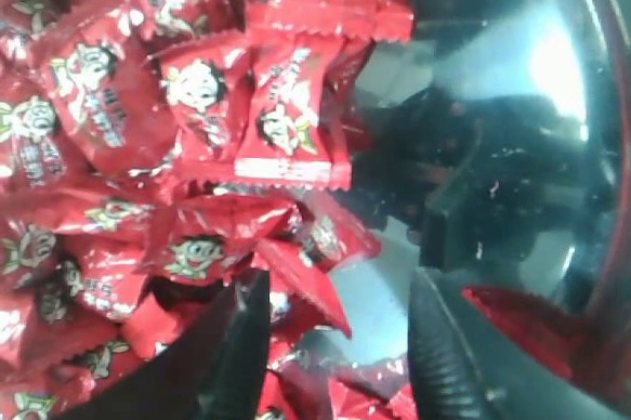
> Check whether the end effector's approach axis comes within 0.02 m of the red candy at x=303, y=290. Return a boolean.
true
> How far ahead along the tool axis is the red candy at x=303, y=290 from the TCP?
around 0.010 m
